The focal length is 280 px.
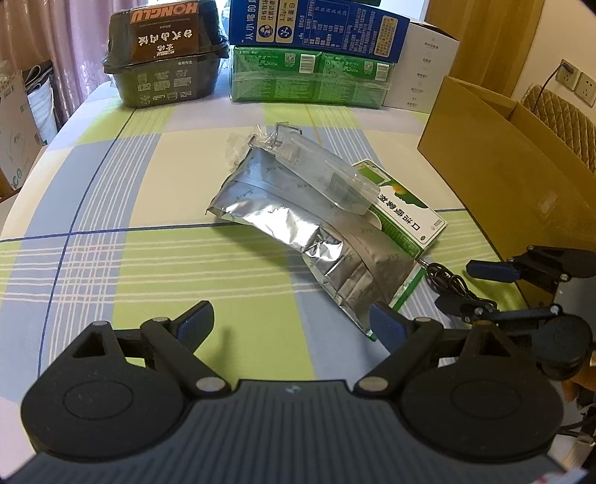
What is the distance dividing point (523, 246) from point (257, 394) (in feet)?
1.015

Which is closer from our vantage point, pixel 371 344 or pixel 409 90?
pixel 371 344

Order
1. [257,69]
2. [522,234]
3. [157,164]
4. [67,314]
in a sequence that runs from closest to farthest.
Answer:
[67,314] < [522,234] < [157,164] < [257,69]

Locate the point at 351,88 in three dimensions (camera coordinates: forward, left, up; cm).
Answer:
(40.4, -9.7, 24.6)

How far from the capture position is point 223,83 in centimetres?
44.6

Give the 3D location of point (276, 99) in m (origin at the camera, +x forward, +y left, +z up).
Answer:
(0.407, 0.026, 0.221)

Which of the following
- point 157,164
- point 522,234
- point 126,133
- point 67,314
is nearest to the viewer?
point 67,314

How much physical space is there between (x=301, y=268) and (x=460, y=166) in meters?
0.251

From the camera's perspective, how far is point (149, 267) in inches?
8.21

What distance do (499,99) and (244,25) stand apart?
1.352ft

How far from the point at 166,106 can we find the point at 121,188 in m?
0.201

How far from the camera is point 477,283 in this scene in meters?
0.236

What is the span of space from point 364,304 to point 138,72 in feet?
1.374

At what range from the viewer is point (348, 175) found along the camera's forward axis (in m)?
0.202

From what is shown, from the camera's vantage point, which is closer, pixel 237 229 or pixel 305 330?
pixel 305 330

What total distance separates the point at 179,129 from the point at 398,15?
1.247 feet

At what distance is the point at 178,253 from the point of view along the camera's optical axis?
0.221 meters

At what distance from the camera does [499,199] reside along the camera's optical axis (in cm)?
25.0

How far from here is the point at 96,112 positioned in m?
0.359

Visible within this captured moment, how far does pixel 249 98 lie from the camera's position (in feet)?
1.299

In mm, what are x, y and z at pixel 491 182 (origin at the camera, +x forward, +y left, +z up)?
(257, -231, 64)

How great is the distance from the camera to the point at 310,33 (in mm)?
329
